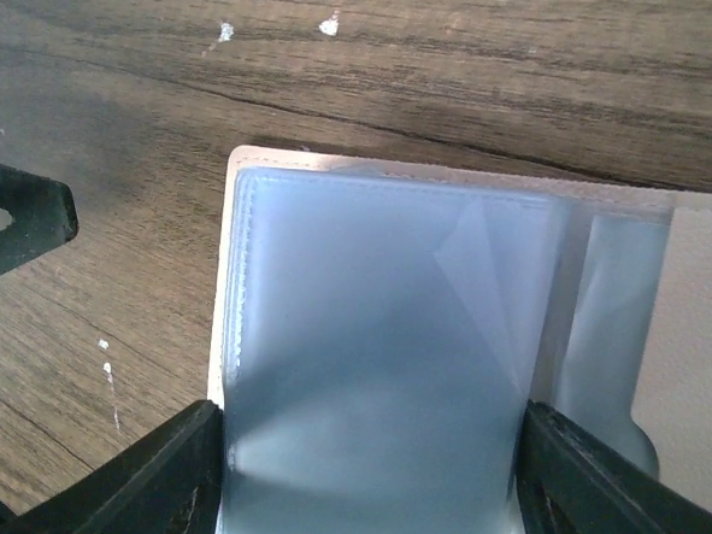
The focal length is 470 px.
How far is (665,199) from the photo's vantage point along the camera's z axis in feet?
0.285

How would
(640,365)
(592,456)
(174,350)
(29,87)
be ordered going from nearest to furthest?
(592,456), (640,365), (174,350), (29,87)

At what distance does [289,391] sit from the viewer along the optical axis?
8.9cm

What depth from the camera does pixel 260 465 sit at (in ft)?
0.299

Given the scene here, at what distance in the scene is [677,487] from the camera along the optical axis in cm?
9.0

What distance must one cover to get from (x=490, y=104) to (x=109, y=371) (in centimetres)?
14.9

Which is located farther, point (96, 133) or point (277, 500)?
point (96, 133)

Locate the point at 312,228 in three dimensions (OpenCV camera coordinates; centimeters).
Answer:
(-0.8, -0.7, 8.6)

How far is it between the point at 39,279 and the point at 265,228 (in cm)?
13.6

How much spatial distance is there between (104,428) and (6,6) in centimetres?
15.7

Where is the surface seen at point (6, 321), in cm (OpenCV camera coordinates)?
(-14.0, 2.2, 18.9)

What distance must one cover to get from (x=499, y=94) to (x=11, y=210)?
12.3 centimetres

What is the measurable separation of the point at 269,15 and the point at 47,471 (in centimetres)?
18.6

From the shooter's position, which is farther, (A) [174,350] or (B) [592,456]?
(A) [174,350]

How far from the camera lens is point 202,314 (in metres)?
0.141

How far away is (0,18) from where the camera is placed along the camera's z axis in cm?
17.3

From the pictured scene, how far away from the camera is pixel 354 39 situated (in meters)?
0.112

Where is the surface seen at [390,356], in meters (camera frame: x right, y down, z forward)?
(0.006, 0.016, 0.087)

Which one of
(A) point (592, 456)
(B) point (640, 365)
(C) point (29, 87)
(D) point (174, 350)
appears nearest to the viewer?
(A) point (592, 456)

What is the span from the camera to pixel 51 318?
0.574ft

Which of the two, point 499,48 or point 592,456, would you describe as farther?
point 499,48

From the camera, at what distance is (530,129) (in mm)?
96

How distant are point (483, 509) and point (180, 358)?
9.9 centimetres
